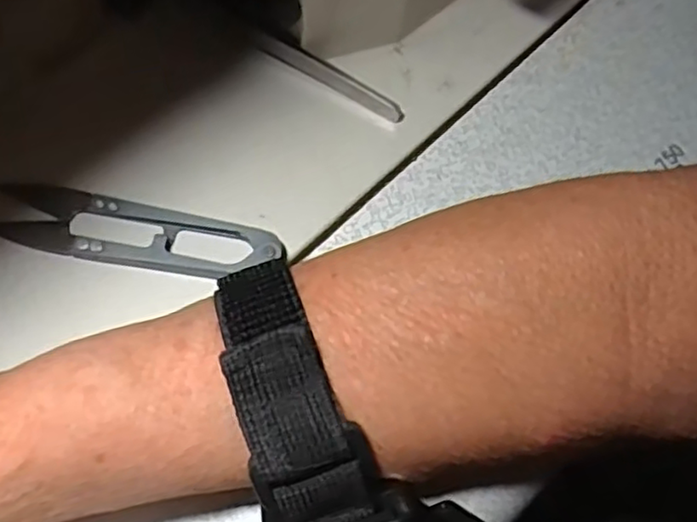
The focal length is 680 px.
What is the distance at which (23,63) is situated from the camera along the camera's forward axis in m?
0.237

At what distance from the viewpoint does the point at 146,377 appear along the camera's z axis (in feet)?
0.507

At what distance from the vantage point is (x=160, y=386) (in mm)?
154

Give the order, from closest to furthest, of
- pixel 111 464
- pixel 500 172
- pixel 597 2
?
pixel 111 464 < pixel 500 172 < pixel 597 2

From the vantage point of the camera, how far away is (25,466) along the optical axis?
0.485ft

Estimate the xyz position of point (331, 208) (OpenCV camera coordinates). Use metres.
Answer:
(-0.006, -0.018, 0.236)

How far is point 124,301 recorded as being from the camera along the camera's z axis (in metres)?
0.219

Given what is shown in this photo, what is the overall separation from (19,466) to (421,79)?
0.187m

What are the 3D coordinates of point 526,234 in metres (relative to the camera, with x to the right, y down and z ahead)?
(0.042, -0.006, 0.162)

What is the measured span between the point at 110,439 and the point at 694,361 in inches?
5.34

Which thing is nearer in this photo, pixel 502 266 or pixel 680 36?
pixel 502 266

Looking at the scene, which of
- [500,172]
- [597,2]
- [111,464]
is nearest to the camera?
[111,464]

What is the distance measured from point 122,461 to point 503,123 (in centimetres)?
17.3

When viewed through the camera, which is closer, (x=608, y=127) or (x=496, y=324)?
(x=496, y=324)

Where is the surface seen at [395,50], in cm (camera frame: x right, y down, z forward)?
(1.8, -8.0, 26.1)

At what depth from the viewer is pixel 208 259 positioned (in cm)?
22.0

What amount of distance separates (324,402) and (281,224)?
96 mm

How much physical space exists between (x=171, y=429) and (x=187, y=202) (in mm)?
103

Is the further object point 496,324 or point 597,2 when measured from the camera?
point 597,2

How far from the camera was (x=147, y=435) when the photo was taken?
152mm

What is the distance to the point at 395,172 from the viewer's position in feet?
0.791

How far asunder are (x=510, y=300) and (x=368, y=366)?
0.119 ft

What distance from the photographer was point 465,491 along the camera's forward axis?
20.6 cm
